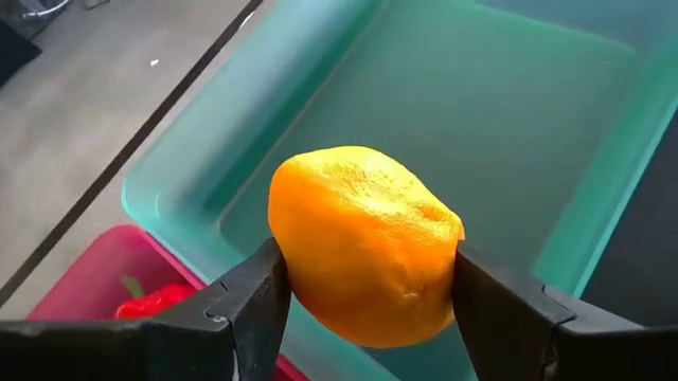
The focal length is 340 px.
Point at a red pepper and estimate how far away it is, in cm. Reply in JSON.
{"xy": [154, 302], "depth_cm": 13.6}
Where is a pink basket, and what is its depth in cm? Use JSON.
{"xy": [86, 291], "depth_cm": 14.5}
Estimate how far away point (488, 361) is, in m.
0.08
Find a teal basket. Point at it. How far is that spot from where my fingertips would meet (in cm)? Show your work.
Where the fingertips would meet: at (373, 254), depth ≈ 11.0 cm
Teal basket: at (509, 127), depth ≈ 19.0 cm
Forward = object depth - fingertip depth = 19.0 - 11.0 = 8.0 cm
Right of the fingertips ≈ 8.3 cm
Down from the fingertips ≈ -5.7 cm
Straight-line distance = √(forward² + right² + down²) = √(8.0² + 8.3² + (-5.7)²) = 12.9 cm
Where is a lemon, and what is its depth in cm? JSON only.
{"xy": [362, 242], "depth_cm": 8.4}
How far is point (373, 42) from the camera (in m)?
0.24
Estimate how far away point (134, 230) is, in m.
0.14
